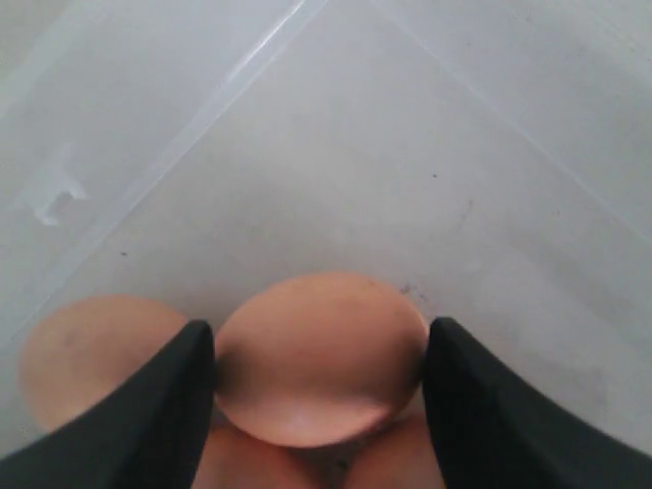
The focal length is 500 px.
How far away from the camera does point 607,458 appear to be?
0.219 ft

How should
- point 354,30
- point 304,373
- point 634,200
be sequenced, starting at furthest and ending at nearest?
point 354,30 → point 634,200 → point 304,373

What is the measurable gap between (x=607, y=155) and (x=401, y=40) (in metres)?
0.07

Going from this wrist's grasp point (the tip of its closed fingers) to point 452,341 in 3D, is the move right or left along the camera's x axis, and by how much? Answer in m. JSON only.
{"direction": "right", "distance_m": 0.027}

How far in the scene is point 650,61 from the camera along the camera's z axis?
152 millimetres

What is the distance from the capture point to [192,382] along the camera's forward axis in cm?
9.6

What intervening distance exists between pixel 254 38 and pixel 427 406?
0.445 ft

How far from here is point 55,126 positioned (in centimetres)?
19.2

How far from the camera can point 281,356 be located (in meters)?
0.11

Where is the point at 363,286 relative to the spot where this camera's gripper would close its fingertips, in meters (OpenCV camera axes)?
(0.010, -0.016, 0.003)

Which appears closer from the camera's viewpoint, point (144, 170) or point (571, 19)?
point (571, 19)

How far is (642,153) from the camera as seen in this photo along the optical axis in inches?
5.86

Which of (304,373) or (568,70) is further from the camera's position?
(568,70)

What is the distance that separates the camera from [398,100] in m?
0.17

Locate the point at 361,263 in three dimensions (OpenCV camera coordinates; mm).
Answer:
(12, 13, 161)

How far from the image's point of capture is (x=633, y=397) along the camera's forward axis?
0.462ft

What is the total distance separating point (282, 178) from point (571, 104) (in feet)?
0.31

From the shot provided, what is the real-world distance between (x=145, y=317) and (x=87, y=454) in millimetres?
70

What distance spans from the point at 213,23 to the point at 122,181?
2.61 inches

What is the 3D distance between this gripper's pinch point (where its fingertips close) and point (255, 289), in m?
0.05

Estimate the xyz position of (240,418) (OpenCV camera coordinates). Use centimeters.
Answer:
(-1.9, 4.4, 11.4)

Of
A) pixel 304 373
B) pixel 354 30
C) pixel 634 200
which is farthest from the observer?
pixel 354 30

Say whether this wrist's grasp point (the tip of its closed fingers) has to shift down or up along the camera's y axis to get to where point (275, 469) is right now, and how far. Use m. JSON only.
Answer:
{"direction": "down", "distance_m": 0.024}

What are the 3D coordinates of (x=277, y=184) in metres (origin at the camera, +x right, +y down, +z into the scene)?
(-0.016, -0.013, 0.171)

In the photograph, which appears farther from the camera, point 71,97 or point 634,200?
point 71,97

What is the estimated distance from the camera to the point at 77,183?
7.33 inches

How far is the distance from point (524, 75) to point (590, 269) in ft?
0.20
